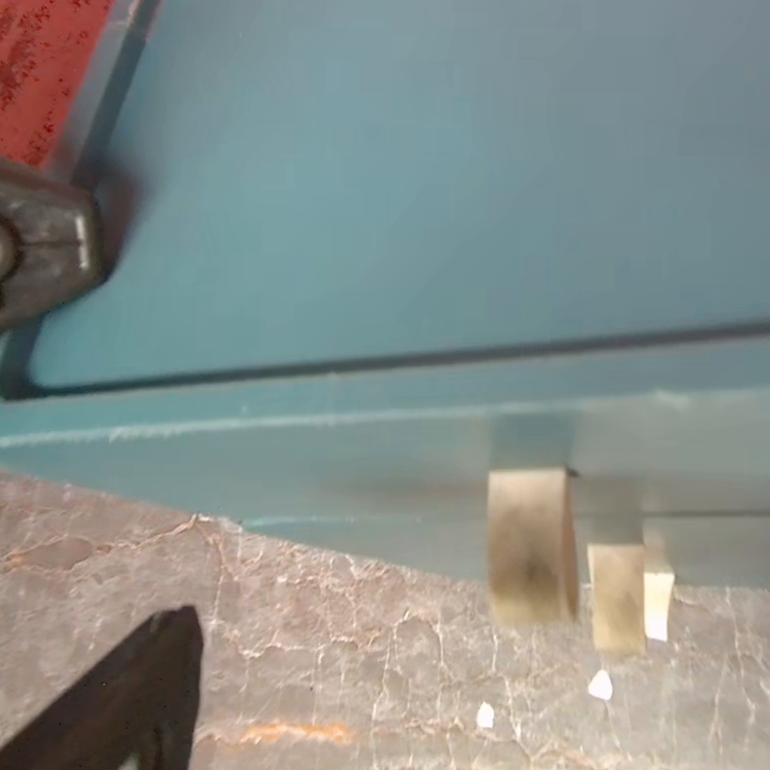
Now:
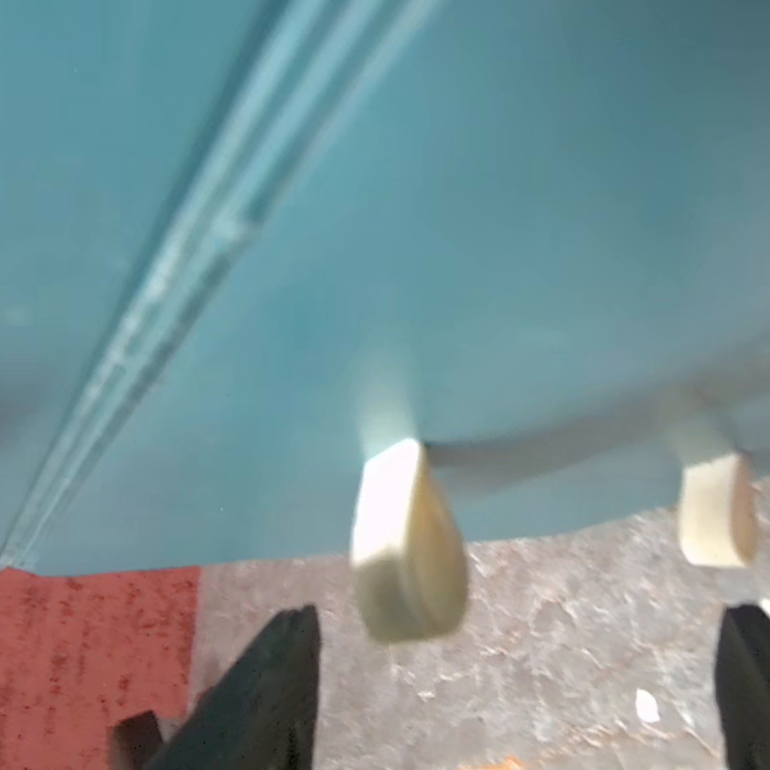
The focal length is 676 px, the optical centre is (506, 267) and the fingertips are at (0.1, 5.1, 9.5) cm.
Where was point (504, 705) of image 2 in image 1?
[344, 683]
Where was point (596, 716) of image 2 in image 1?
[437, 712]
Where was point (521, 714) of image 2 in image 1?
[361, 694]
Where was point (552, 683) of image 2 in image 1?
[402, 679]
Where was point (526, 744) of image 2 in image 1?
[358, 718]
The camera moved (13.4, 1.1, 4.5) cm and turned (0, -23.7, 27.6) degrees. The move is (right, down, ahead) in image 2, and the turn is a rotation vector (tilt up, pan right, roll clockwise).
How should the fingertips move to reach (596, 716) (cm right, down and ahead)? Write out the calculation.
Match in image 1: (437, 712)
Lens distortion: small
Corrected for the turn = (437, 712) rotated by (0, 23.7, -27.6) degrees = (960, 671)
Disparity in x = 960 − 596 = 364 px
Pixels from centre = 960 − 506 = 454 px
Depth = (focal length × move right − pixels from centre × move ahead) ÷ disparity = (676 × 13.4 − 454 × 4.5) ÷ 364 = (9058.4 − 2043) ÷ 364 = 7015.4 ÷ 364 = 19.3 cm
Right of the camera ≈ 2.6 cm
Down from the camera ≈ 12.0 cm
Offset = (right, down, depth) − fingertips = (2.6, 12.0, 19.3) − (0.1, 5.1, 9.5) = (2.5, 6.9, 9.8) cm
If I closed now, would that point be between the fingertips? no
